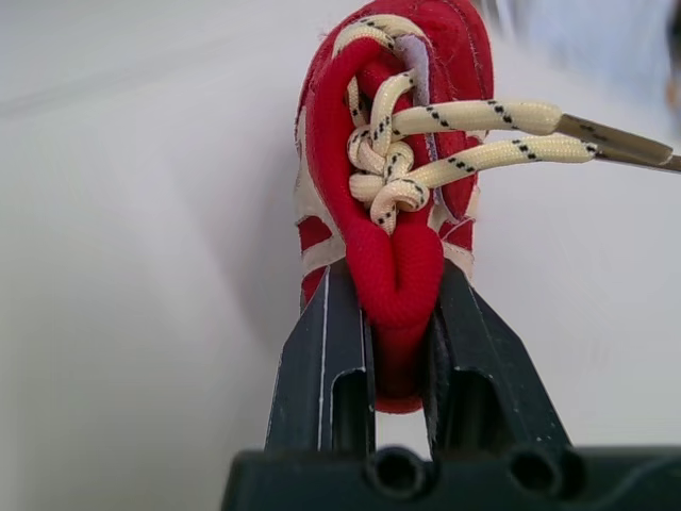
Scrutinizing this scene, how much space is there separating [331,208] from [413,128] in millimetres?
23

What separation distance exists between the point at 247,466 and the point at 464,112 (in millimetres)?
69

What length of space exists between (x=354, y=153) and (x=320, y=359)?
0.150 feet

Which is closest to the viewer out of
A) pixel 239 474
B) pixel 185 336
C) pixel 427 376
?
pixel 239 474

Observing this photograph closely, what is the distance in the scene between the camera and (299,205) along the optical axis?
0.370 ft

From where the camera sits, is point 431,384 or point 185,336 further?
point 185,336

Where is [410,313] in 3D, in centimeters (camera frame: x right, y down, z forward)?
(1.1, 0.9, 6.8)

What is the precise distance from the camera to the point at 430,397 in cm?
7.0

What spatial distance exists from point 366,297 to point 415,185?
25mm

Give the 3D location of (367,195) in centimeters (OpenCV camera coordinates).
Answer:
(0.5, -1.2, 8.4)

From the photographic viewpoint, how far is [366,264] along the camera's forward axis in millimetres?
74

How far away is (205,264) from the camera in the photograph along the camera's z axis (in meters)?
0.193

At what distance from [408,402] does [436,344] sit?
0.018 meters

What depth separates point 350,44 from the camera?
0.092m

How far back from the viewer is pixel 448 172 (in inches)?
3.18

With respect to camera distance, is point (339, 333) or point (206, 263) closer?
point (339, 333)

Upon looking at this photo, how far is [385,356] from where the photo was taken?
7.2 cm

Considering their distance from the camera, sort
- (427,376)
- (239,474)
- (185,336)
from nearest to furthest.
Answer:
1. (239,474)
2. (427,376)
3. (185,336)

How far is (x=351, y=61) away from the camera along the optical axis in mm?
91

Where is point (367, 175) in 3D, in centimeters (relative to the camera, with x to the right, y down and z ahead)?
(0.5, -1.7, 8.7)

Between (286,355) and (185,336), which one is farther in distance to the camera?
(185,336)

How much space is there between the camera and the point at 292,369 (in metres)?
0.062

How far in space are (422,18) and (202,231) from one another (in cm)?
14.2
